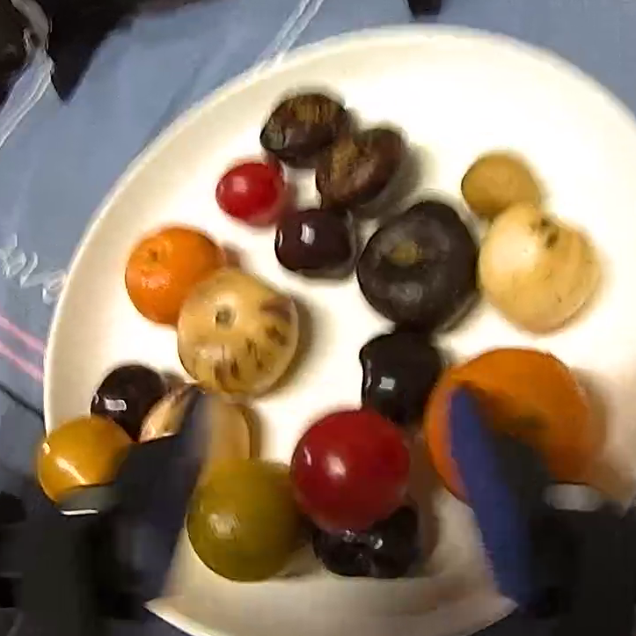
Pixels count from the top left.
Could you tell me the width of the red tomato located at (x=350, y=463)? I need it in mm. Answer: 31 mm
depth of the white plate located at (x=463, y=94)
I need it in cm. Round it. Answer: 22 cm
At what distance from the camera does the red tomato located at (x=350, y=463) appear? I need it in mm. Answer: 130 mm
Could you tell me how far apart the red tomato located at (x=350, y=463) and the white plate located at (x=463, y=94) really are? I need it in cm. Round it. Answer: 16 cm
